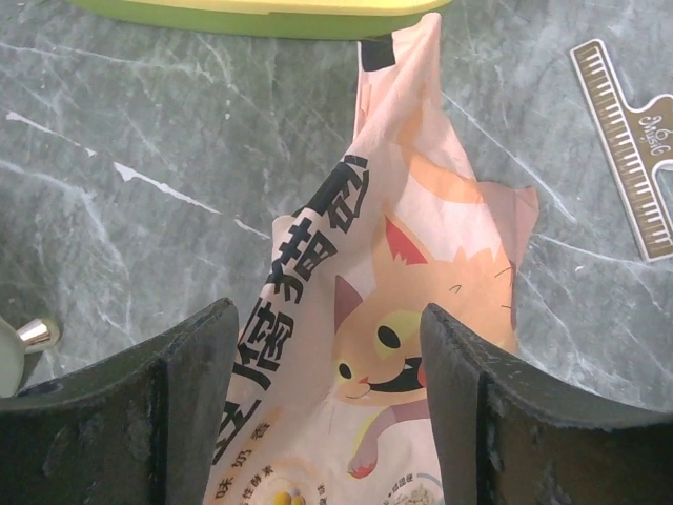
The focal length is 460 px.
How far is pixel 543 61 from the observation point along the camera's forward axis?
307mm

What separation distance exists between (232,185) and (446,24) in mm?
194

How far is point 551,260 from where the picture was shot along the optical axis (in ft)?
0.960

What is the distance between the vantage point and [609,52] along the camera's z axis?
0.984 feet

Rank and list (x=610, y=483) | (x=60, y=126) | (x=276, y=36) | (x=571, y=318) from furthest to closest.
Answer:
(x=60, y=126)
(x=276, y=36)
(x=571, y=318)
(x=610, y=483)

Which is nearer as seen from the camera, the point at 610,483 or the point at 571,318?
the point at 610,483

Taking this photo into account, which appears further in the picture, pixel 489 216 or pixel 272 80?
pixel 272 80

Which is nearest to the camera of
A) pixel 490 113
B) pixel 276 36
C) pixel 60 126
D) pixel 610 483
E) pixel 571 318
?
pixel 610 483

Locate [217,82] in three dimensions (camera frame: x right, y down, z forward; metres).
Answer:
(-0.092, -0.131, 0.352)

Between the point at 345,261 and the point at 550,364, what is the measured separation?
0.184m

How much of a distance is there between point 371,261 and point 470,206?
50 millimetres

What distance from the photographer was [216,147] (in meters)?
0.346

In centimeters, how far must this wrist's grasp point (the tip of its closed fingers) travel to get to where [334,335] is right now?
4.0

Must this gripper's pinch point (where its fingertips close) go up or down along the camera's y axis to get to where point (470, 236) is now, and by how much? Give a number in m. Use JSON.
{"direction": "up", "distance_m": 0.025}

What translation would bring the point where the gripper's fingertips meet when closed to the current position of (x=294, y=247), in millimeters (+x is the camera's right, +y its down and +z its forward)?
(-11, -20, 6)

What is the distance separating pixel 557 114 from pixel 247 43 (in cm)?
23.3

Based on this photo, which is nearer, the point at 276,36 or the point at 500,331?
the point at 500,331

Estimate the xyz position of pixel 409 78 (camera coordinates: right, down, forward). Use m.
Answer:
(0.030, -0.072, 0.188)

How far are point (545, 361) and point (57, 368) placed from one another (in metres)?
0.355

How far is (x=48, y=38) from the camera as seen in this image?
1.264 feet

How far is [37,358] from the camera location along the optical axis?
0.354 metres

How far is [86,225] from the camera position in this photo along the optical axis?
0.359 m

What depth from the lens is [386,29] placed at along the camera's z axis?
0.303 meters

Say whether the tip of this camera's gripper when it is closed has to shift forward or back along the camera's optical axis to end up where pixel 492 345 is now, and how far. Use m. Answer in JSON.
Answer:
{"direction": "back", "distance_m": 0.046}

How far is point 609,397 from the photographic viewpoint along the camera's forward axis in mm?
278

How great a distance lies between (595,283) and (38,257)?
1.352 feet

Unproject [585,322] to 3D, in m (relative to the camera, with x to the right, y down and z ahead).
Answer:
(0.159, 0.045, 0.285)
